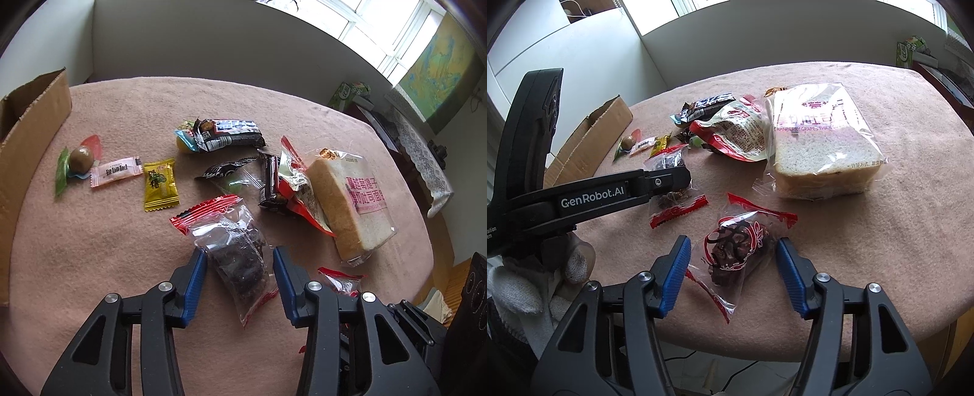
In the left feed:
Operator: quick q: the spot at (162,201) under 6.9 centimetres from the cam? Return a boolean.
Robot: false
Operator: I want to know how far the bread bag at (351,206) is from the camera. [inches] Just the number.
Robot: 5.8
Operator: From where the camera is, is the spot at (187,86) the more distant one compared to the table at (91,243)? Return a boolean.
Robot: true
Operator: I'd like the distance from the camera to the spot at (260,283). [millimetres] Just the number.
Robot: 110
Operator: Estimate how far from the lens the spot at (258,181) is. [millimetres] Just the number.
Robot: 167
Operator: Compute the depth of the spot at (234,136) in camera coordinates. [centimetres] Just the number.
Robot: 16.9
